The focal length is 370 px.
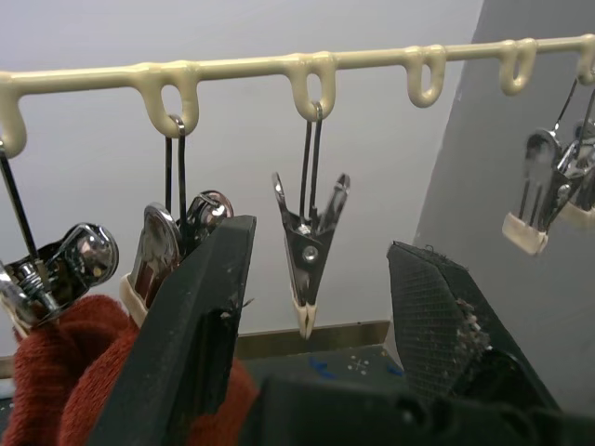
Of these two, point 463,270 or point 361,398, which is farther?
point 463,270

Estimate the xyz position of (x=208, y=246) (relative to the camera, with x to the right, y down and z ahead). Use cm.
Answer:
(-2.0, 0.6, 8.4)

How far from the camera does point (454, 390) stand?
0.069m

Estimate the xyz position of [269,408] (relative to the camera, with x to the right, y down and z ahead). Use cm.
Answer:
(-0.4, 2.7, 5.2)

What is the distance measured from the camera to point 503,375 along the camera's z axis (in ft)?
0.210

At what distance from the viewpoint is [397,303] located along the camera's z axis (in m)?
0.102

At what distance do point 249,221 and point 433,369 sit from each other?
56 mm

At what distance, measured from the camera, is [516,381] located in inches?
2.48

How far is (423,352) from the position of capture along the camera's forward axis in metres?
0.081

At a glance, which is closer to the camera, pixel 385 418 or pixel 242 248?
pixel 385 418

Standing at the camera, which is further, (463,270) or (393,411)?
(463,270)

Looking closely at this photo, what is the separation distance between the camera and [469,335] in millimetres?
69

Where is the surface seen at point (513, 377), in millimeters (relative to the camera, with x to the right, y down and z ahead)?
(38, 27, 63)

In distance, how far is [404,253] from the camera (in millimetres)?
103

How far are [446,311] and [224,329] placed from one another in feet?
0.149

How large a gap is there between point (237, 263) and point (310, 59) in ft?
0.392

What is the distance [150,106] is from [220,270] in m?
0.099

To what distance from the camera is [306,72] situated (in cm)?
16.7

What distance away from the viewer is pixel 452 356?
0.072 m

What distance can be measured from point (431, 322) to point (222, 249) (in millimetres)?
49
